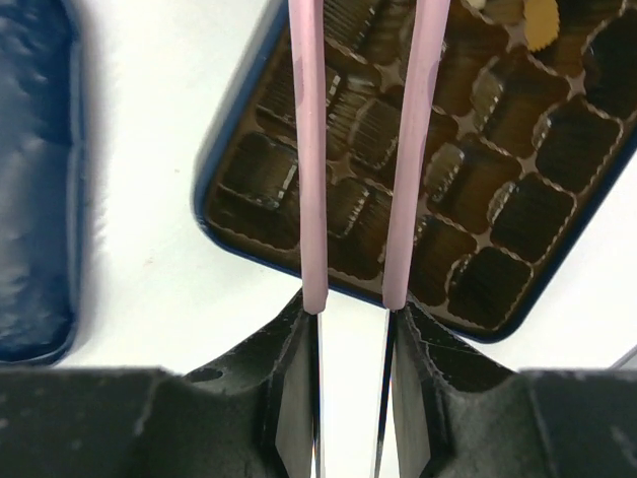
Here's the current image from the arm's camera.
Prompt: farther from camera: the spot at pixel 189,19 than the spot at pixel 333,420? (yes/no)
Response: No

Prompt: farther from camera: the spot at pixel 87,77 than the spot at pixel 361,363? (yes/no)
Response: No

Prompt: What is the depth value of the spot at pixel 525,137? Report lengths in cm.
Response: 21.0

Prompt: Is it more than 40 centimeters from the camera to the spot at pixel 560,108? (yes/no)
Response: No

Prompt: Judge whether the spot at pixel 164,235 lies more than 11 centimeters away from the camera. (yes/no)
Response: Yes

